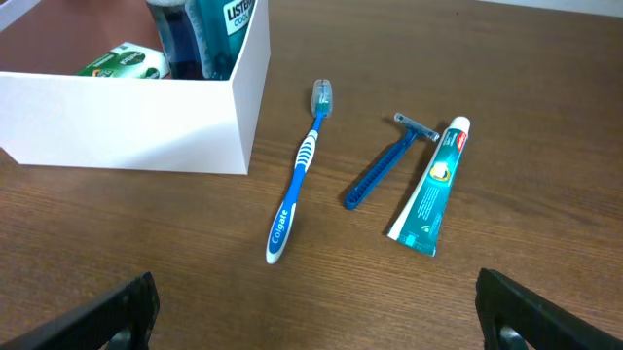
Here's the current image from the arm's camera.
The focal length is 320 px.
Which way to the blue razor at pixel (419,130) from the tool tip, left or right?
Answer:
right
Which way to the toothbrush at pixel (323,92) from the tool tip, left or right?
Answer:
right
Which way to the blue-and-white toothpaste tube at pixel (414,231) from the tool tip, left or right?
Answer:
right
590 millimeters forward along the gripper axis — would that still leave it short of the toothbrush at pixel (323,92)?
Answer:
no
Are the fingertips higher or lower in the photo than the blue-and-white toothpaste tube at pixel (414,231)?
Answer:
lower
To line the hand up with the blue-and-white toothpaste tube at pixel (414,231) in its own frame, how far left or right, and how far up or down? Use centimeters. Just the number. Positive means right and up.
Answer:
(7.6, -6.3)
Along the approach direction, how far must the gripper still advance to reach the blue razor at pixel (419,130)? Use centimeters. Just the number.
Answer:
20.9
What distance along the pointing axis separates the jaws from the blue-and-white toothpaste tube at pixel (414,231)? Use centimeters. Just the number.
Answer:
12.1
